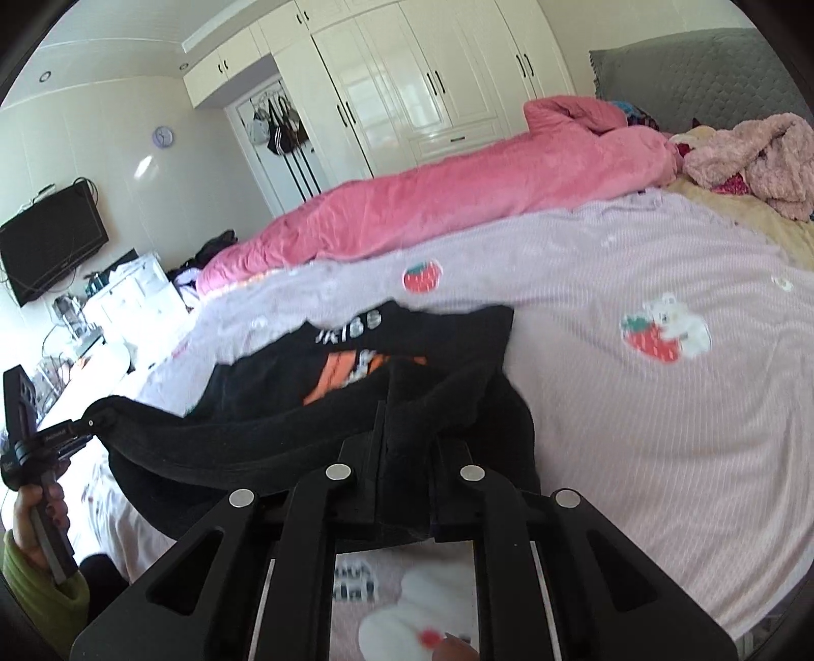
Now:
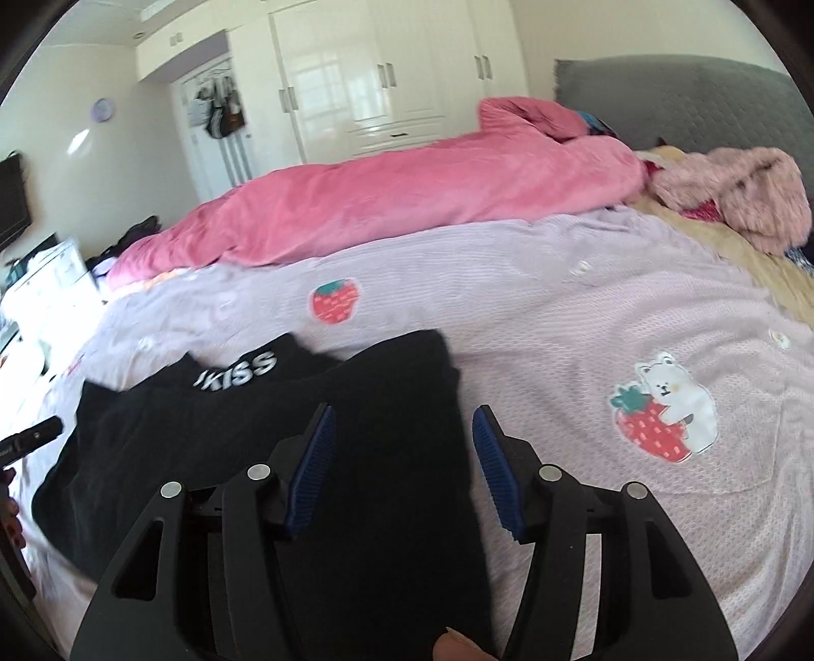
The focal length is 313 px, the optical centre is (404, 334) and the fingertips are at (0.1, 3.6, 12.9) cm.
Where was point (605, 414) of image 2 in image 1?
[616, 332]
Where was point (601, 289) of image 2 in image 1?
[621, 253]
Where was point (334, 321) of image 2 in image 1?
[424, 291]
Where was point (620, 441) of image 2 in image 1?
[626, 348]
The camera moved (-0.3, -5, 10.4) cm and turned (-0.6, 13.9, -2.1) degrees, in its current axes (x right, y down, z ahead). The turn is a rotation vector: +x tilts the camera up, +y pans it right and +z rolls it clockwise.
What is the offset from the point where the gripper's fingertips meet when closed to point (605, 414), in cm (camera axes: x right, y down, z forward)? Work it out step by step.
In image 1: (616, 332)
Lens distortion: too large to triangulate
Estimated depth ≈ 16.9 cm
Right of the camera ≈ 13.2 cm
Down from the camera ≈ 5.2 cm
Offset = (right, down, depth) − fingertips = (13.2, 5.2, 16.9) − (0.1, 3.6, 12.9) = (13.1, 1.6, 4.0) cm
Between the fingers? no
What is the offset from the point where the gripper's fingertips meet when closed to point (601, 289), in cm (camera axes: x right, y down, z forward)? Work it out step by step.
In image 1: (621, 253)
Lens distortion: too large to triangulate
Estimated depth ≈ 25.9 cm
Right of the camera ≈ 19.1 cm
Down from the camera ≈ -4.3 cm
Offset = (right, down, depth) − fingertips = (19.1, -4.3, 25.9) − (0.1, 3.6, 12.9) = (19.0, -7.9, 13.0) cm
Between the fingers? no
